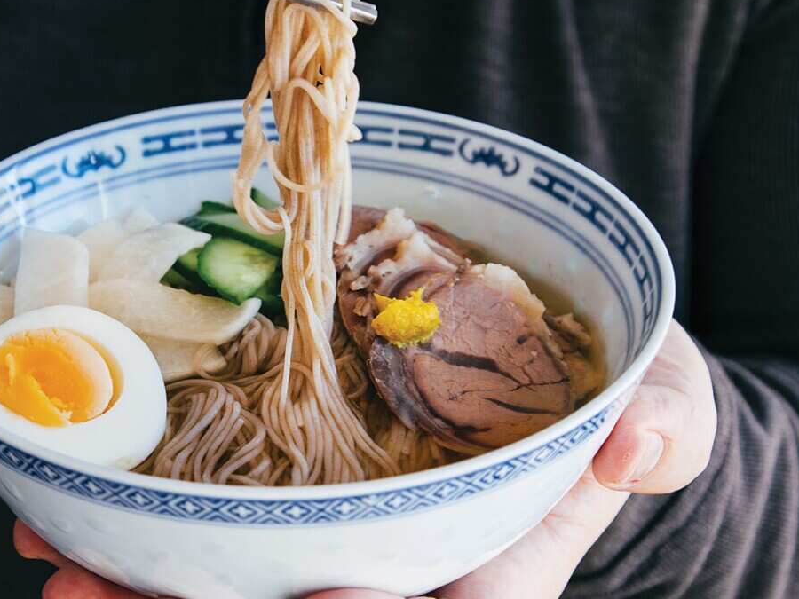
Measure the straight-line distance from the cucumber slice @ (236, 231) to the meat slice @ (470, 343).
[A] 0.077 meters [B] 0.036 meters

A

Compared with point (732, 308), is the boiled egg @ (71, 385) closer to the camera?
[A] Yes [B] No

A

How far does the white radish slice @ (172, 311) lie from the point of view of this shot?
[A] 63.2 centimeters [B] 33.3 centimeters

B

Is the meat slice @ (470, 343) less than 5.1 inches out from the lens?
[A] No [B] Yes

A

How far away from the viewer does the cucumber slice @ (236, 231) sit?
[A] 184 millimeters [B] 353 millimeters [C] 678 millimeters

B

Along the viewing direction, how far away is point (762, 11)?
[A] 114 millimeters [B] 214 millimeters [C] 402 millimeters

C

